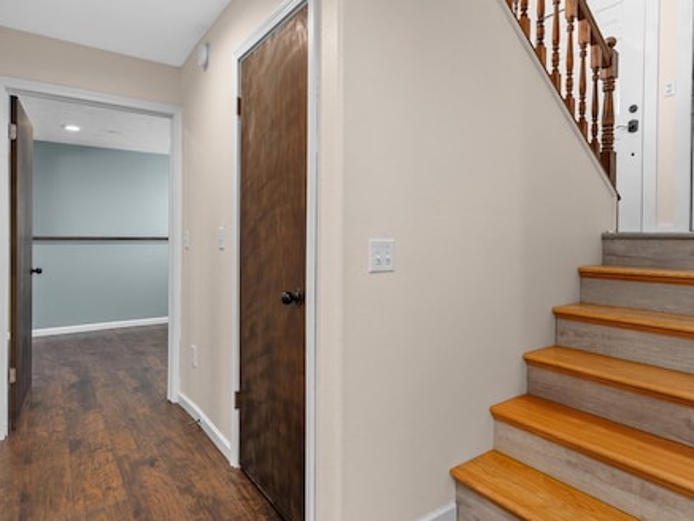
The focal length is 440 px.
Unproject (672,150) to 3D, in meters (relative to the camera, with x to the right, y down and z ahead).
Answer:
(2.23, -0.76, 2.92)

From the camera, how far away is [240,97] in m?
2.15

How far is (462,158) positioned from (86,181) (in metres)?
5.21

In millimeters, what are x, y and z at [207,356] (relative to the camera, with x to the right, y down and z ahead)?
(-820, 560, 2664)

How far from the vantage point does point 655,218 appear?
9.89 feet

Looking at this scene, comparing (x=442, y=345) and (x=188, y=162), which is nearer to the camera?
(x=442, y=345)

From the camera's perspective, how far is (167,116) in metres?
3.10

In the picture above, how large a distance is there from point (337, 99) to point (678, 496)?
161cm

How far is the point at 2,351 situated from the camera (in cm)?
256

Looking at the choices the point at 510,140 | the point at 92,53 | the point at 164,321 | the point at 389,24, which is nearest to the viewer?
the point at 389,24

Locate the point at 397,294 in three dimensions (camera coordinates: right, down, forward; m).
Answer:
(0.18, 0.12, 1.59)

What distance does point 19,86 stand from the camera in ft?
8.38

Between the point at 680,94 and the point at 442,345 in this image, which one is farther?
the point at 680,94

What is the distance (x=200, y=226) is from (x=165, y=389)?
4.59 feet

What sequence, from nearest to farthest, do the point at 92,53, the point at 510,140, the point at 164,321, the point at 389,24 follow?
the point at 389,24, the point at 510,140, the point at 92,53, the point at 164,321

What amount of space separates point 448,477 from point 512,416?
35 cm

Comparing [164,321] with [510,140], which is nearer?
[510,140]

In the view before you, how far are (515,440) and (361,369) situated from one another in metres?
0.80

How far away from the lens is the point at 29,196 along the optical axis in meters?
3.19

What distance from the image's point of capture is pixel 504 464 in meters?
1.79

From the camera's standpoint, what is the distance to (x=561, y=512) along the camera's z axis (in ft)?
4.89

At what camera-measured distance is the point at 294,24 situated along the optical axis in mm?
1681

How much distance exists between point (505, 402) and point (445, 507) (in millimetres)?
495
